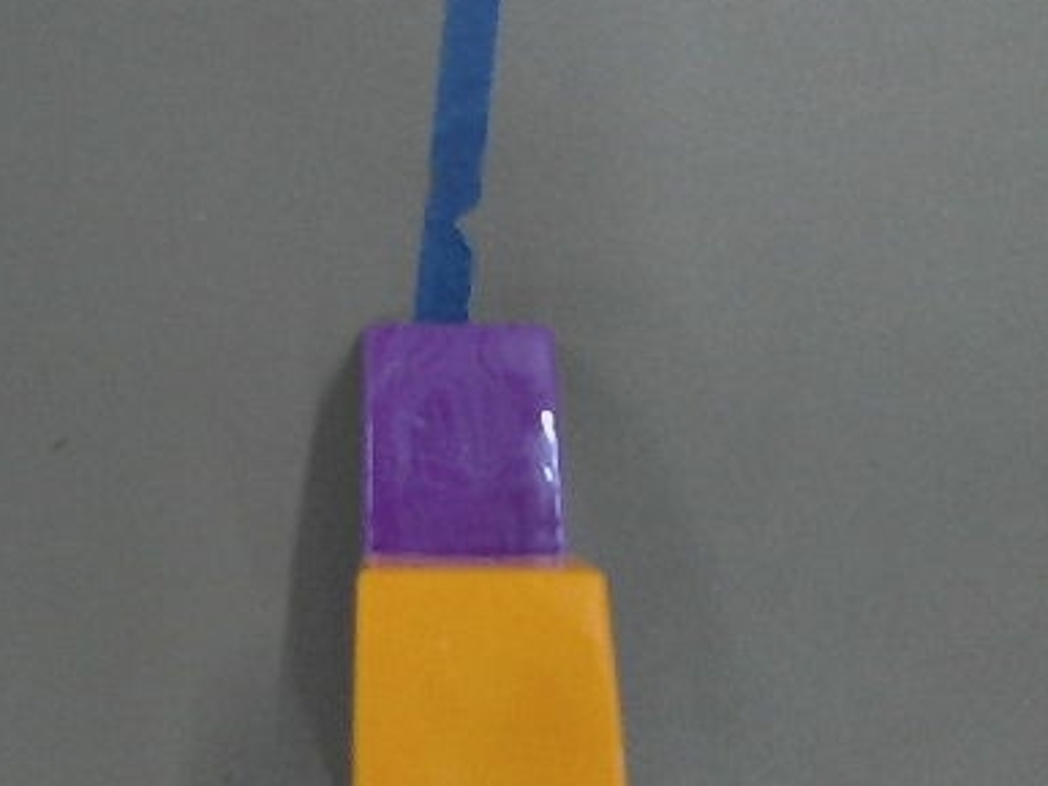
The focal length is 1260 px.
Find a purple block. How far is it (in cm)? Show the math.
Pixel: (464, 480)
Edges: (366, 440), (556, 440)
Size in pixels = 556 − 366 = 190 px
Physical size ≈ 3.0 cm
Depth = focal length × physical size ÷ size in pixels = 1260 × 3.0 ÷ 190 = 19.9 cm
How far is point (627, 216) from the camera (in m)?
0.226
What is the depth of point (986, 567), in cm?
22.3
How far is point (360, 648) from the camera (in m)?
0.154
